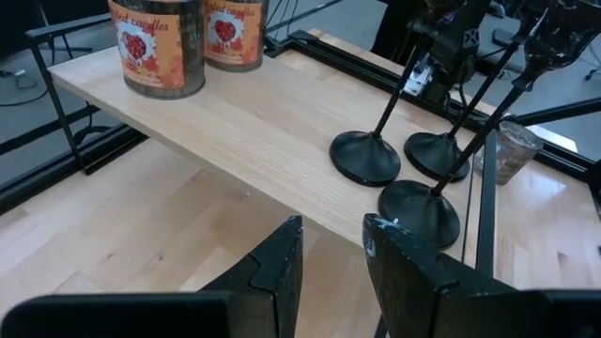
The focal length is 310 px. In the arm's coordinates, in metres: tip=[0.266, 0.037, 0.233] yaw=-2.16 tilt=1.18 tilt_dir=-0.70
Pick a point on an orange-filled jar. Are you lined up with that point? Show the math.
Orange-filled jar: pixel (235, 18)
Going straight down, the gripper lands: below the image
Gap right in the image ≈ -0.074 m
Gap up in the image ≈ 0.254 m
Image right, in the arm's axes = (cos(yaw), sin(yaw)) = (cos(-2.16), sin(-2.16)) = (-0.556, -0.831)
Image up, in the arm's axes = (-sin(yaw), cos(yaw)) = (0.831, -0.556)
Move = gap right × image right + gap up × image up = -0.074 × (-0.556, -0.831) + 0.254 × (0.831, -0.556) = (0.252, -0.080) m
Goal = tip + move = (0.266, 0.037) + (0.252, -0.080) = (0.518, -0.043) m
Distance to move = √(0.252² + (-0.080)²) = 0.264 m
Lined up (within 0.02 m)? 0.264 ≥ 0.02, so no
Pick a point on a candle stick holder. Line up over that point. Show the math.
Candle stick holder: pixel (414, 203)
Going straight down, the gripper lands: below the image
Gap right in the image ≈ 0.099 m
Gap up in the image ≈ 0.091 m
Image right, in the arm's axes = (cos(yaw), sin(yaw)) = (cos(-2.16), sin(-2.16)) = (-0.556, -0.831)
Image up, in the arm's axes = (-sin(yaw), cos(yaw)) = (0.831, -0.556)
Move = gap right × image right + gap up × image up = 0.099 × (-0.556, -0.831) + 0.091 × (0.831, -0.556) = (0.021, -0.133) m
Goal = tip + move = (0.266, 0.037) + (0.021, -0.133) = (0.287, -0.096) m
Distance to move = √(0.021² + (-0.133)²) = 0.135 m
Lined up before moving (within 0.02 m)? 0.135 ≥ 0.02, so no
